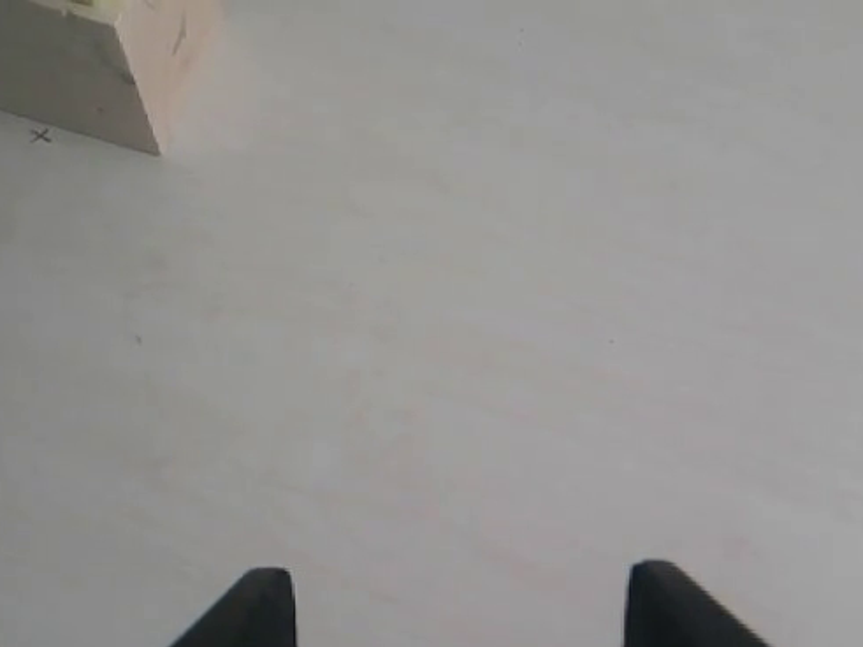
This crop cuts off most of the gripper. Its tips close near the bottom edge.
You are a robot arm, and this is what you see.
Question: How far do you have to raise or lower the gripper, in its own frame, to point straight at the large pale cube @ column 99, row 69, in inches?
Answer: 2.8 in up.

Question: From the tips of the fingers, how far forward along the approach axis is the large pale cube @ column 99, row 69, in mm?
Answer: Approx. 253 mm.

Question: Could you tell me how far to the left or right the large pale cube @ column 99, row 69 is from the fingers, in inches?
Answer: 5.2 in to the left.

